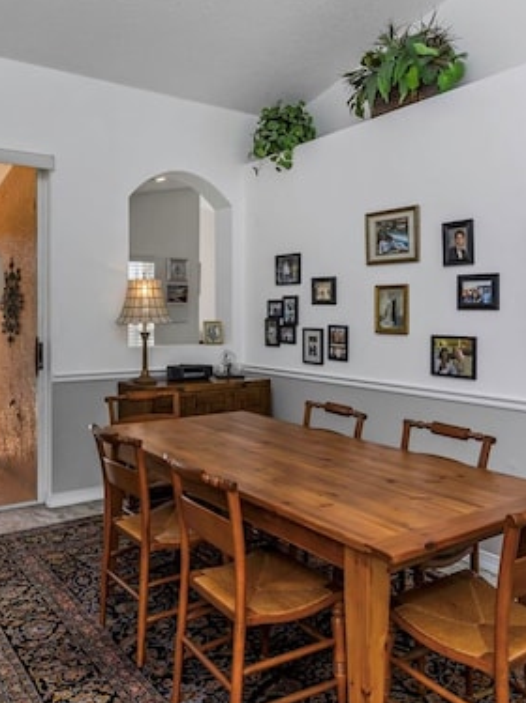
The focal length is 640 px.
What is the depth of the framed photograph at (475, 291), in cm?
340.8
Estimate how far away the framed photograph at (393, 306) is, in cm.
392.0
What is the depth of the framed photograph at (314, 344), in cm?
455.1
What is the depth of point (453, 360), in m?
3.56
